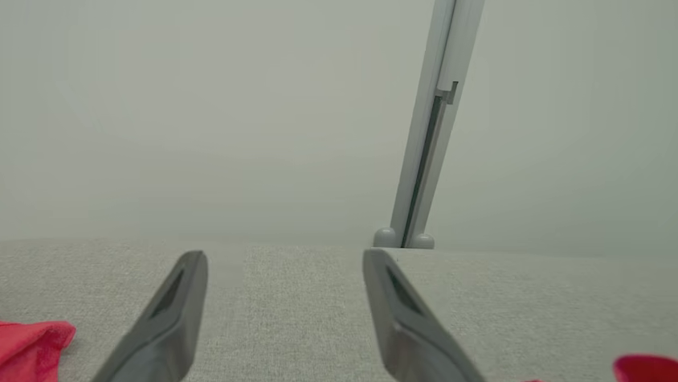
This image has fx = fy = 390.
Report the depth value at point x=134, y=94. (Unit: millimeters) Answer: 622 millimeters
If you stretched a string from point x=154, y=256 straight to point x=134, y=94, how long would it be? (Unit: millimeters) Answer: 373 millimeters
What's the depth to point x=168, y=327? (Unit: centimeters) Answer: 7.1 centimeters
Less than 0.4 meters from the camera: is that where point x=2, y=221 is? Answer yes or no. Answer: no
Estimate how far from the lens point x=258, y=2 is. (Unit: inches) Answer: 23.5 inches
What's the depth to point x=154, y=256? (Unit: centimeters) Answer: 36.1 centimeters
